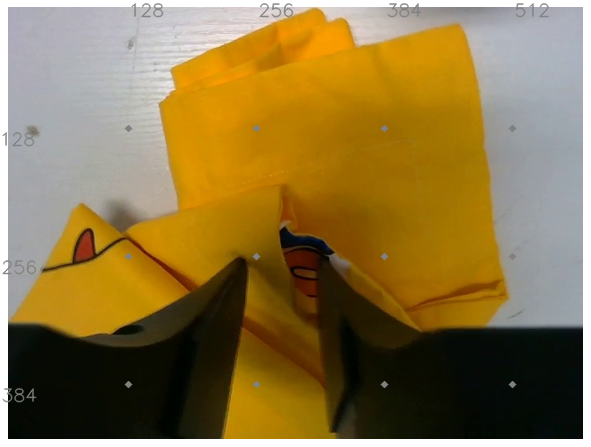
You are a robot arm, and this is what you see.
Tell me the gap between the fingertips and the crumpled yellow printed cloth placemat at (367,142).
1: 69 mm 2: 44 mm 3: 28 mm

1

